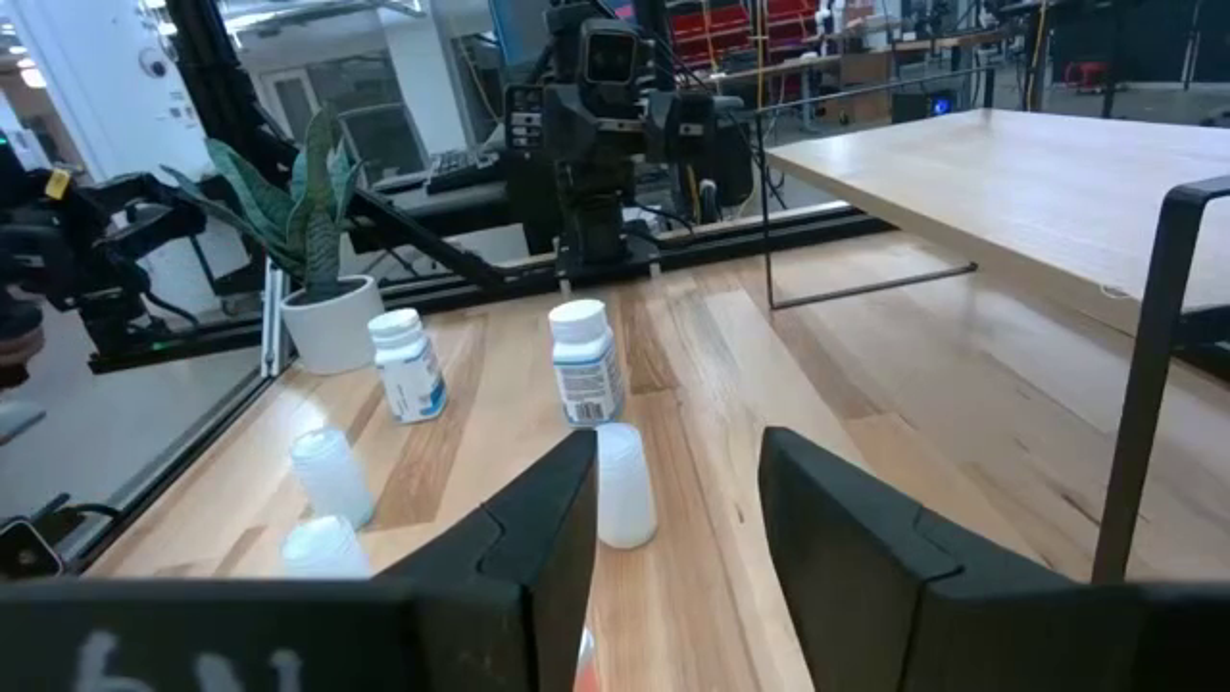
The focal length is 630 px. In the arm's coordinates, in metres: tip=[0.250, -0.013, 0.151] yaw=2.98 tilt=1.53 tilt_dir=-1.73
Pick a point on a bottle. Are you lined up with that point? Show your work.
Bottle: at (408, 366)
Spot straight below the gripper: below the image
Error right in the image ≈ -0.199 m
Error up in the image ≈ 0.352 m
Image right, in the arm's axes = (cos(yaw), sin(yaw)) = (cos(2.98), sin(2.98)) = (-0.987, 0.161)
Image up, in the arm's axes = (-sin(yaw), cos(yaw)) = (-0.161, -0.987)
Move = error right · image right + error up · image up = -0.199 · (-0.987, 0.161) + 0.352 · (-0.161, -0.987) = (0.140, -0.379) m
Goal = tip + move = (0.250, -0.013) + (0.140, -0.379) = (0.390, -0.392) m
Length of the move = √(0.140² + (-0.379)²) = 0.404 m
Lined up (within 0.02 m)? 0.404 ≥ 0.02, so no
